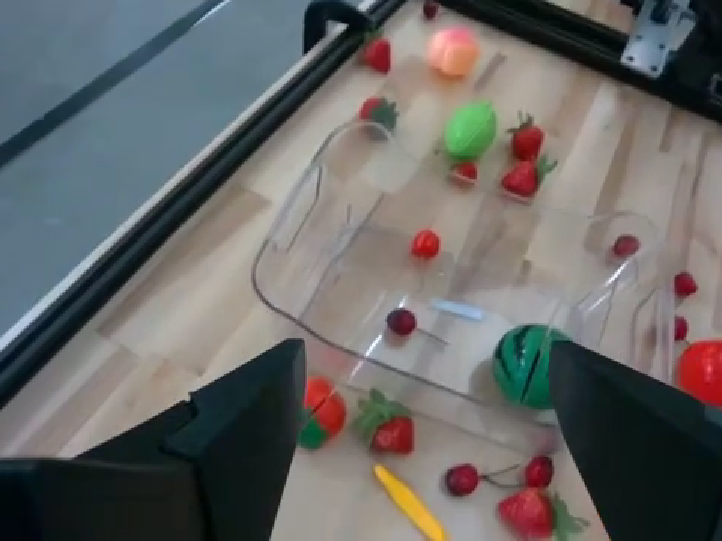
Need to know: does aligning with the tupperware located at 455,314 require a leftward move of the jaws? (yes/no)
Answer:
No.
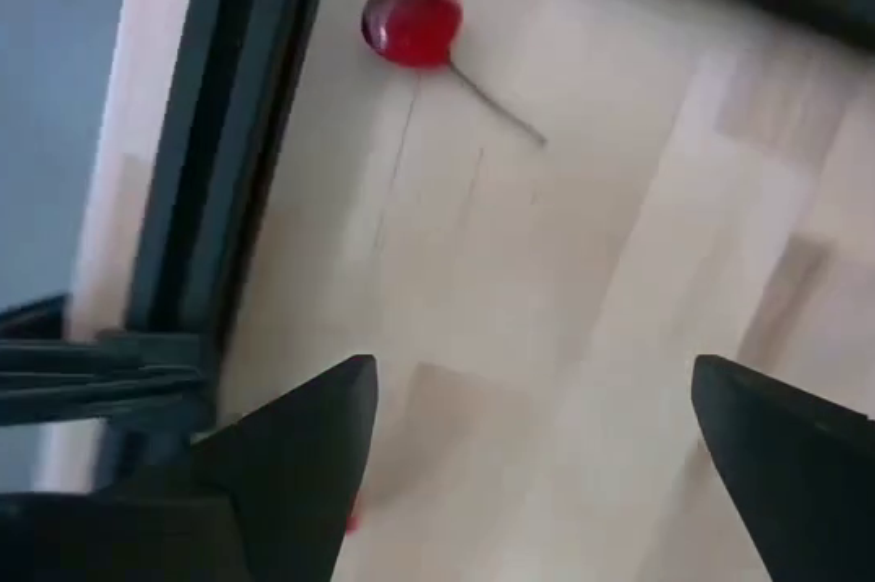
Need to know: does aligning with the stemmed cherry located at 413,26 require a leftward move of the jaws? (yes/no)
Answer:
Yes.
